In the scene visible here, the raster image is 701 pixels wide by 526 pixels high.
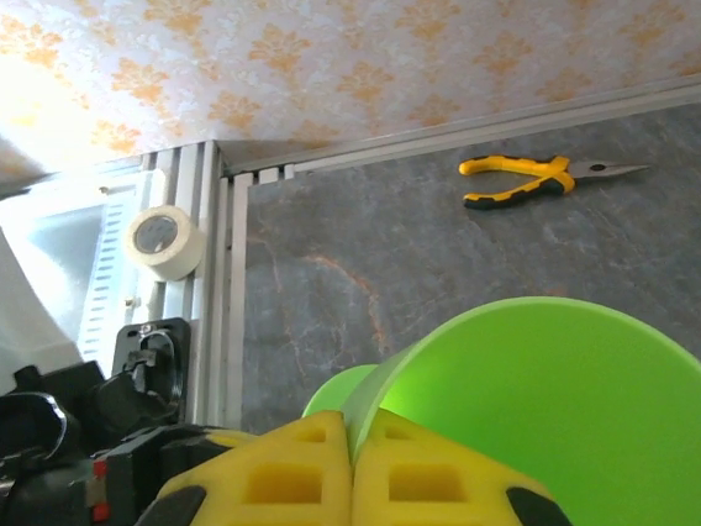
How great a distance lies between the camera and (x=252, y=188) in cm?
50.6

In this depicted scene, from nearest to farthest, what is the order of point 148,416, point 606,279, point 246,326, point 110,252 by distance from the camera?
point 148,416
point 606,279
point 246,326
point 110,252

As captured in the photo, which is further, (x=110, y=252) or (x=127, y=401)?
(x=110, y=252)

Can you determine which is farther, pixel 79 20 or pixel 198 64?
pixel 198 64

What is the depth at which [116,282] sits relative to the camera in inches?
19.23

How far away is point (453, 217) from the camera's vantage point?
442 millimetres

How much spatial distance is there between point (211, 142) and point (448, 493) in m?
0.536

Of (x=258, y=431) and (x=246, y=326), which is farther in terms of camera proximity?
(x=246, y=326)

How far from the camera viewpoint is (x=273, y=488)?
7.4 cm

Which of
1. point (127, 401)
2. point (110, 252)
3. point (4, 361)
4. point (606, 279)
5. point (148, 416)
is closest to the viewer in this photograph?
point (4, 361)

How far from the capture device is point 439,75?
493 millimetres

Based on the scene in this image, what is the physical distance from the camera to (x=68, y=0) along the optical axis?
0.394 meters

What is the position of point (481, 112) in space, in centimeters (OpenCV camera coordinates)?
(15.0, -17.1, 54.5)

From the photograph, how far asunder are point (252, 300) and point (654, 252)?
34.7cm

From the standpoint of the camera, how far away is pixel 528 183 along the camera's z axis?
1.435 feet

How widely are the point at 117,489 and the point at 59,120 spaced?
1.533 ft

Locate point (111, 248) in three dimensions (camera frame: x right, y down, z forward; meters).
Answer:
(-0.252, -0.015, 0.509)

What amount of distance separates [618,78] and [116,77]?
52.3 cm

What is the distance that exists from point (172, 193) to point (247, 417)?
26.6cm

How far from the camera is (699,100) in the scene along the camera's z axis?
447mm

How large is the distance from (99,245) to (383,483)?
1.731 ft

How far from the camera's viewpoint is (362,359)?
401mm

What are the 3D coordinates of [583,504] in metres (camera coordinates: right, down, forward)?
(0.059, 0.061, 0.122)
